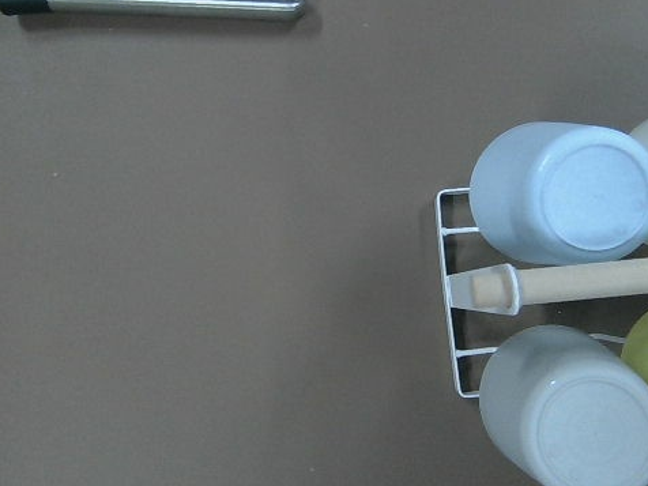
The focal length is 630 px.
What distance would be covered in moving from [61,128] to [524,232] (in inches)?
12.59

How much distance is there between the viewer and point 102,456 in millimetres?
412

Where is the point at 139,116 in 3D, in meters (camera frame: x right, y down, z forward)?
(-0.125, -0.086, 0.435)

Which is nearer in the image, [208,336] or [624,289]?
[624,289]

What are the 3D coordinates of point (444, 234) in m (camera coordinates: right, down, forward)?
(0.079, -0.005, 0.412)

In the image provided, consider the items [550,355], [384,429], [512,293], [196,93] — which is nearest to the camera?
[512,293]

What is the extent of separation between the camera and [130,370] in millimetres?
417

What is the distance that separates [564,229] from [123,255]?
0.28 metres

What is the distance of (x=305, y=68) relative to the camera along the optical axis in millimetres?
432

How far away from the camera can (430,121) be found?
423 millimetres

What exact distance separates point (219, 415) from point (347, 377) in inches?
3.36

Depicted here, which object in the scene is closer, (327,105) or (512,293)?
(512,293)

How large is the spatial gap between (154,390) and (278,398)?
8.0cm

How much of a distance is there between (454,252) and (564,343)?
0.13 m

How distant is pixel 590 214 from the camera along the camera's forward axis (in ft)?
0.86

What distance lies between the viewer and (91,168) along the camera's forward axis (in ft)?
1.42

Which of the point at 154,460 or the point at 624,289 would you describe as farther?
the point at 154,460

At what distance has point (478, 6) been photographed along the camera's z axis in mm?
430

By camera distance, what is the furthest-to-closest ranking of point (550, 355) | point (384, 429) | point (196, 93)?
point (196, 93) → point (384, 429) → point (550, 355)

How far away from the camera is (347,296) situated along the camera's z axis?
1.360 feet

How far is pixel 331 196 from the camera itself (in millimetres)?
422

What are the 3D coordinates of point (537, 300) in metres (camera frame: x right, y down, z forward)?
(0.083, 0.022, 0.245)

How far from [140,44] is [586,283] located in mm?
338
